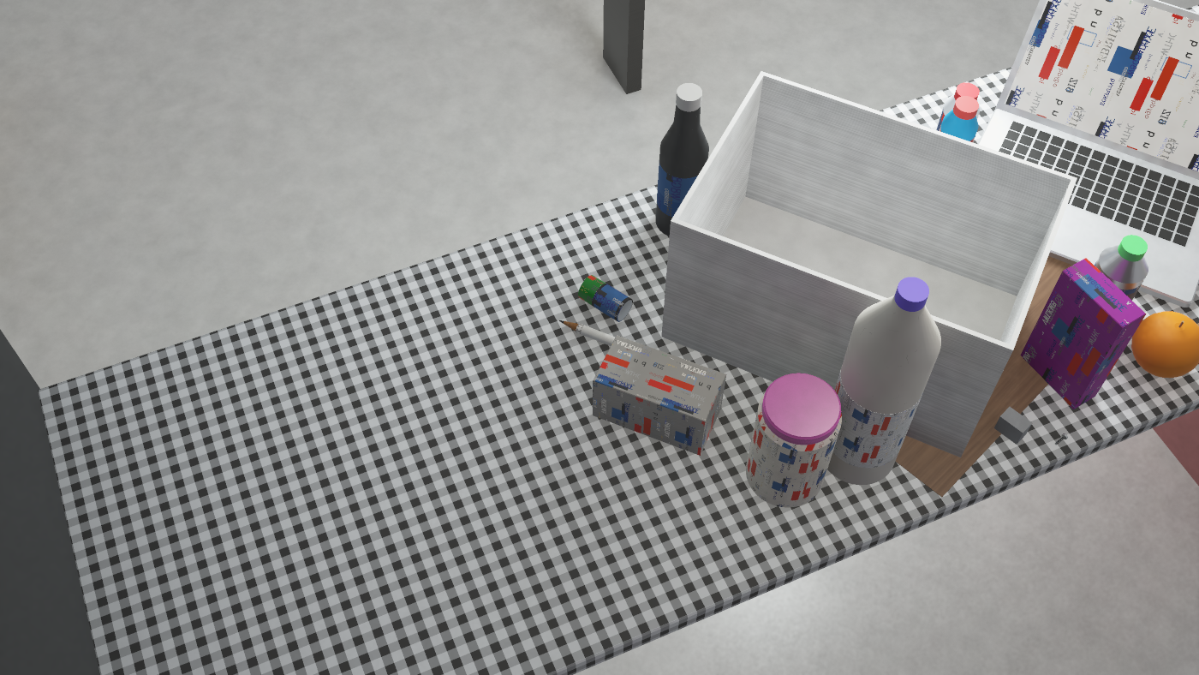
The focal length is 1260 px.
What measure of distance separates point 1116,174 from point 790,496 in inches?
27.21

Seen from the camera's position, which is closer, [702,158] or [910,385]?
[910,385]

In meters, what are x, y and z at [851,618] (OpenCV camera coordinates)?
(0.469, 0.523, 2.336)

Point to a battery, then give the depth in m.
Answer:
(605, 298), 1.539 m

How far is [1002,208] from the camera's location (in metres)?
1.479

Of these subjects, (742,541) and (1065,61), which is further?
(1065,61)

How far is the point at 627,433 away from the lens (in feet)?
4.807

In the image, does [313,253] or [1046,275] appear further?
[313,253]

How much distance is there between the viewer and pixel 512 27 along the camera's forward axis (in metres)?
3.253

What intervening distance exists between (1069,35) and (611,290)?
0.721 m

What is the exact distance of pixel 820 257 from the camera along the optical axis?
161.2 centimetres

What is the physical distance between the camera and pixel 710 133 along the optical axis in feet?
9.982

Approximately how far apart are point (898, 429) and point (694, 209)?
0.333 metres

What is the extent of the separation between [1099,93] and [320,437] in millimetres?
1117

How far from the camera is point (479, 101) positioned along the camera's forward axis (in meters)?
3.100

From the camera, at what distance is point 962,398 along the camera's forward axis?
1365mm

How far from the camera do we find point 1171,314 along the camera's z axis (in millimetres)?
1481

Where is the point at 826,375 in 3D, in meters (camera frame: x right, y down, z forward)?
(0.261, 0.044, 1.448)
